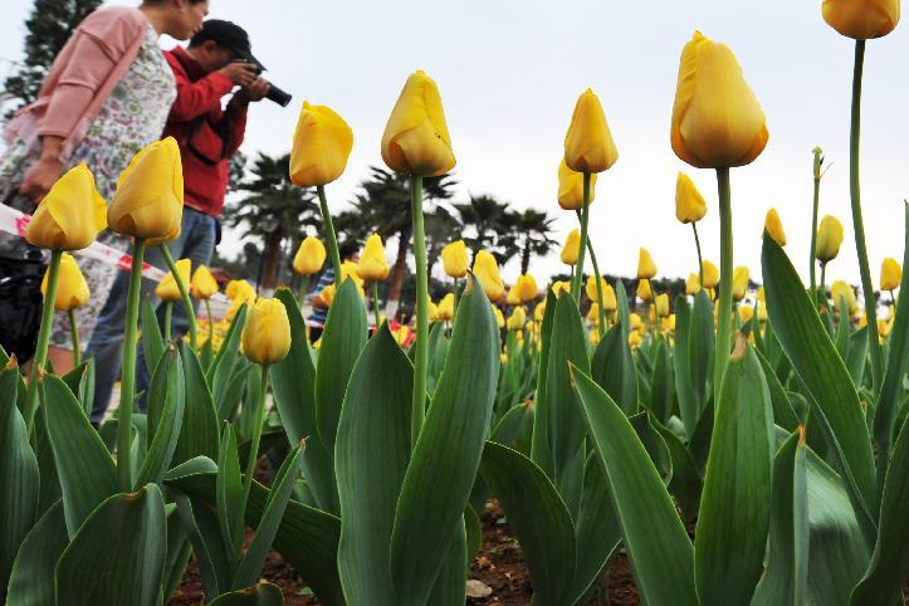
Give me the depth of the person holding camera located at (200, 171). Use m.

3.18 m

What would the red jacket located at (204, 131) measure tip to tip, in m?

0.61 m

